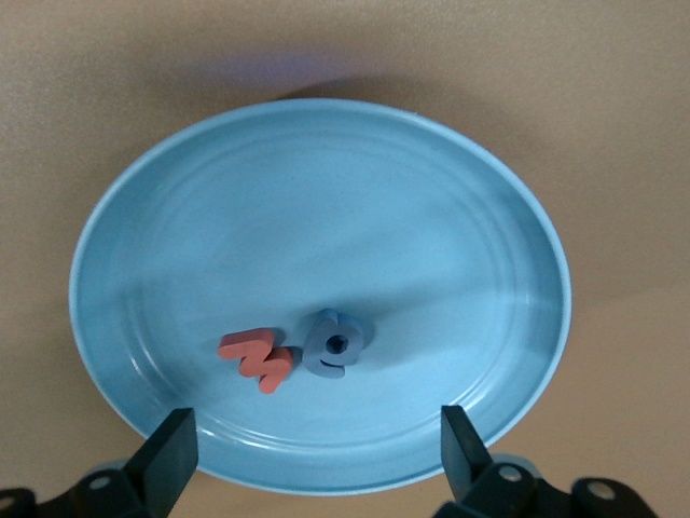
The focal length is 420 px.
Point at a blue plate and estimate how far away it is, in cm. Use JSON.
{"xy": [152, 216], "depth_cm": 15.5}
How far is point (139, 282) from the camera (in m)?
0.171
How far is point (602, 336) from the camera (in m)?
0.201
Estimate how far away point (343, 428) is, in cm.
22.1
